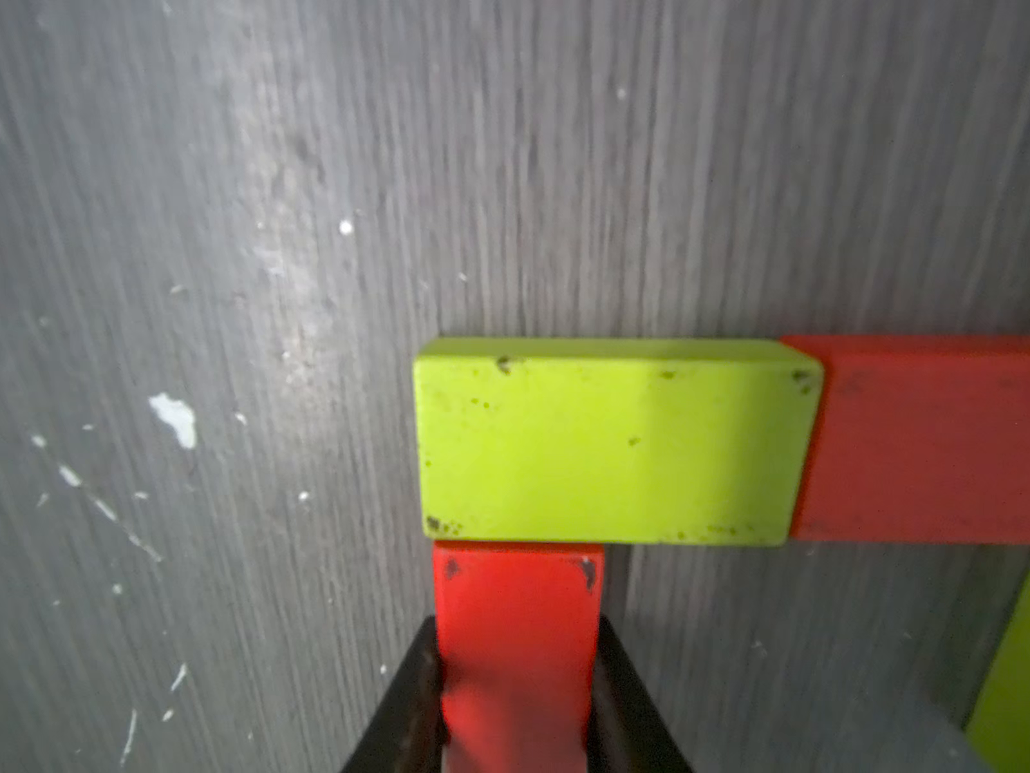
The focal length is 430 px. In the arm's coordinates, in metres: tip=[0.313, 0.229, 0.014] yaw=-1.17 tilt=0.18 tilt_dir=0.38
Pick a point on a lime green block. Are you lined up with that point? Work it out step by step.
Lime green block: pixel (615, 442)
Spot straight below the gripper: (523, 636)
Error right in the image ≈ 0.012 m
Error up in the image ≈ 0.051 m
Image right, in the arm's axes = (cos(yaw), sin(yaw)) = (cos(-1.17), sin(-1.17)) = (0.390, -0.921)
Image up, in the arm's axes = (-sin(yaw), cos(yaw)) = (0.921, 0.390)
Move = error right * image right + error up * image up = 0.012 * (0.390, -0.921) + 0.051 * (0.921, 0.390) = (0.052, 0.009) m
New position = tip + move = (0.313, 0.229) + (0.052, 0.009) = (0.365, 0.238) m
Length of the move = sqrt(0.052^2 + 0.009^2) = 0.053 m
Lined up (within 0.02 m)? 0.053 >= 0.02, so no
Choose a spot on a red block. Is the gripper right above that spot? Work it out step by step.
Red block: pixel (518, 622)
Spot straight below the gripper: (523, 636)
Error right in the image ≈ -0.001 m
Error up in the image ≈ 0.020 m
Image right, in the arm's axes = (cos(yaw), sin(yaw)) = (cos(-1.17), sin(-1.17)) = (0.390, -0.921)
Image up, in the arm's axes = (-sin(yaw), cos(yaw)) = (0.921, 0.390)
Move = error right * image right + error up * image up = -0.001 * (0.390, -0.921) + 0.020 * (0.921, 0.390) = (0.018, 0.009) m
New position = tip + move = (0.313, 0.229) + (0.018, 0.009) = (0.331, 0.238) m
Length of the move = sqrt(0.018^2 + 0.009^2) = 0.02012 m
Lined up (within 0.02 m)? 0.02012 >= 0.02, so no
